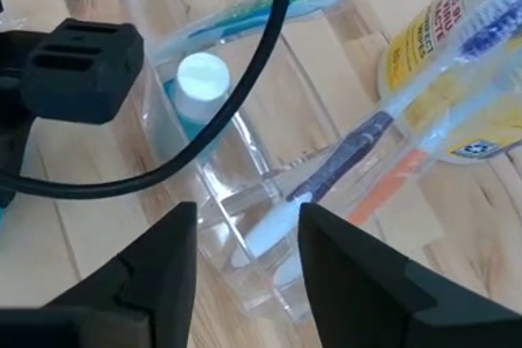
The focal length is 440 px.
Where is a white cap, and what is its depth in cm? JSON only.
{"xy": [202, 83], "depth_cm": 21.4}
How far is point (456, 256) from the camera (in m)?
0.279
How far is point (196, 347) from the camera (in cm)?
23.4
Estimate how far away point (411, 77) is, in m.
0.178
